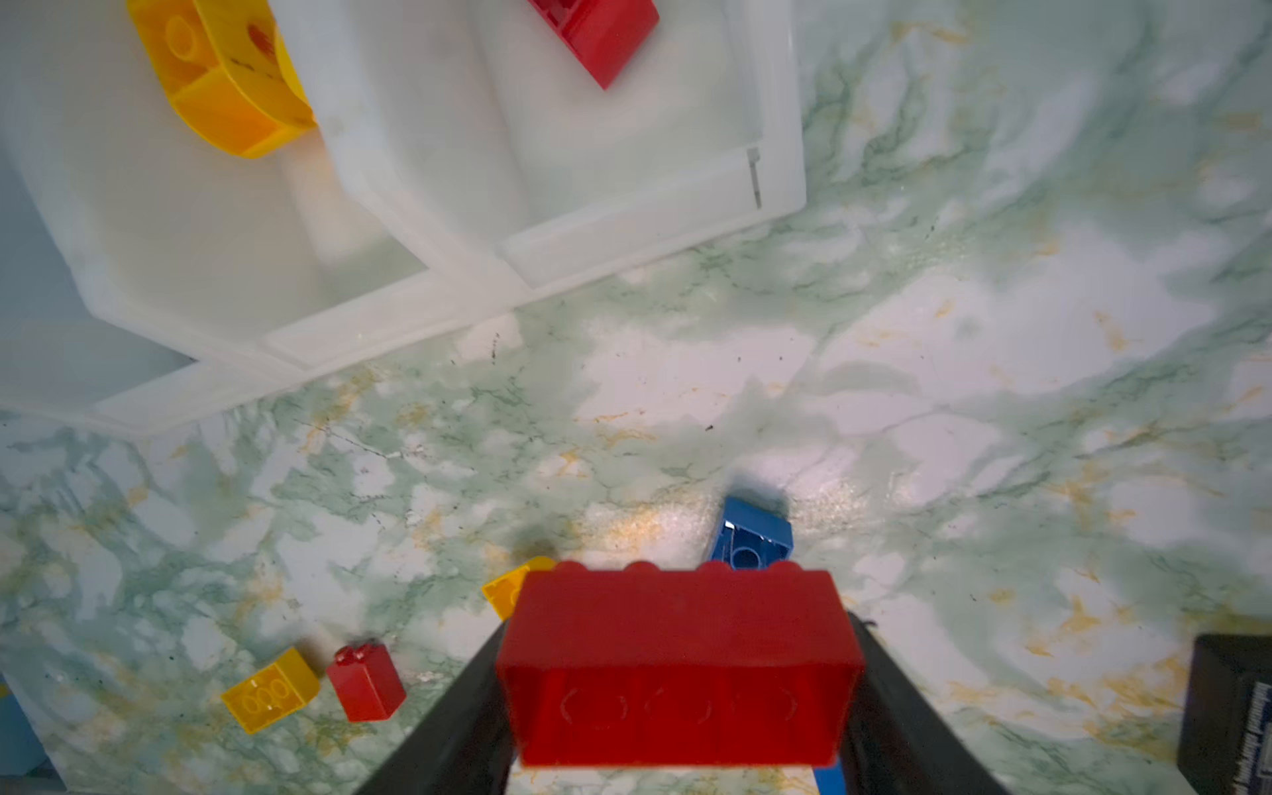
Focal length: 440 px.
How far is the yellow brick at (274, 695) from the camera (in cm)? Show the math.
True span ~ 3.1 cm
Endpoints: (258, 672), (287, 714)
Span in pixels = sqrt((287 - 258)**2 + (714 - 672)**2) = 51 px
Distance = focal length * true span / span in pixels = 440 * 3.1 / 51 = 26.7 cm
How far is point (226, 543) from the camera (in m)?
0.289
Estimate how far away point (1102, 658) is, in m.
0.195
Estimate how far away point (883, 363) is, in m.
0.186
